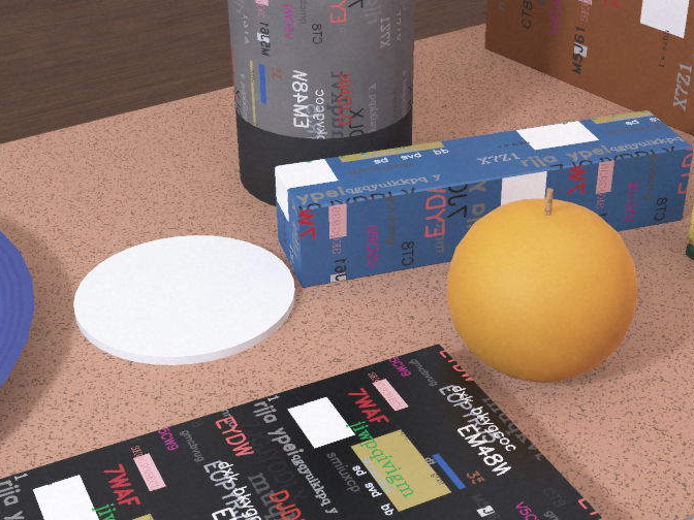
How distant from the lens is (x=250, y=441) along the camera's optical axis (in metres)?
0.41

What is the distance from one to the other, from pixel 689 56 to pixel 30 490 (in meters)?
0.41

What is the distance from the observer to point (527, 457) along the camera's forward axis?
1.314ft

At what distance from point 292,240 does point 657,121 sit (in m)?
0.19

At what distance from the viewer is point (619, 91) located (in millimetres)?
666

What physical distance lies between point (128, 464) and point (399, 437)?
9.3 cm

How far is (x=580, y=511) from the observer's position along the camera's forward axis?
379mm

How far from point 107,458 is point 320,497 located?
0.07 metres

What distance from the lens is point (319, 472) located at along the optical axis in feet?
1.30

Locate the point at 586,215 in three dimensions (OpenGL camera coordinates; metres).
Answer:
(0.089, 0.017, -0.436)

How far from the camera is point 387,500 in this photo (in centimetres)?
38.4

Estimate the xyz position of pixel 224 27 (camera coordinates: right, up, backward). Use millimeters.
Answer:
(-281, 535, -2725)

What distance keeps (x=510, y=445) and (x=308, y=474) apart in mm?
71

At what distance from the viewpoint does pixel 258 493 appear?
38.8 cm

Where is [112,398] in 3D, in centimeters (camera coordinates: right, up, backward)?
(-8.9, -5.3, -45.2)

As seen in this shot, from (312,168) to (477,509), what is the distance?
196 mm

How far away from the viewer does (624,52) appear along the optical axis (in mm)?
653

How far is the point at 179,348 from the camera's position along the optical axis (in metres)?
0.47
